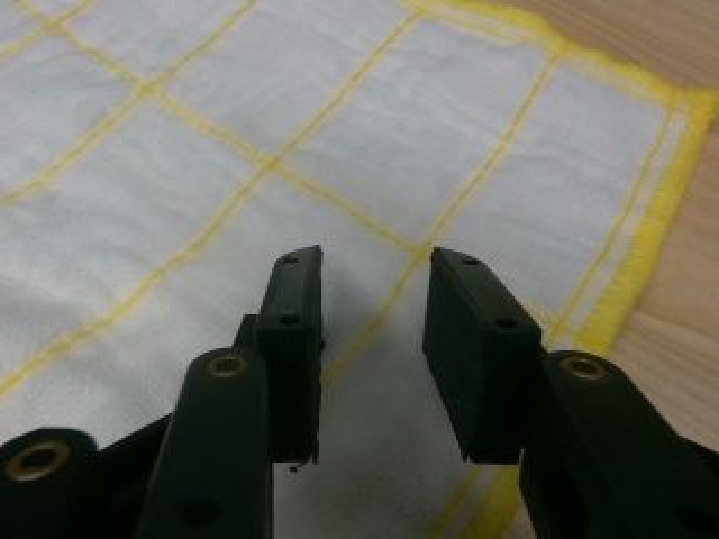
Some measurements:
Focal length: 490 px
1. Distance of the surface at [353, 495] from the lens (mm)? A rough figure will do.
99 millimetres
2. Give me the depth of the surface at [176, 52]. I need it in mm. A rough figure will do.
154 millimetres
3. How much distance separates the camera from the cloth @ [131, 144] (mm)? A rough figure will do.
137 millimetres
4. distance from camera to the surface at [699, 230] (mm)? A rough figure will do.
135 millimetres
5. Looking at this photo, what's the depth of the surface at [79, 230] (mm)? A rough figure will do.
123 millimetres
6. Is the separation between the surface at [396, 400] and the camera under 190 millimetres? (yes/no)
Yes
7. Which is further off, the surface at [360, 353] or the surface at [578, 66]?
The surface at [578, 66]
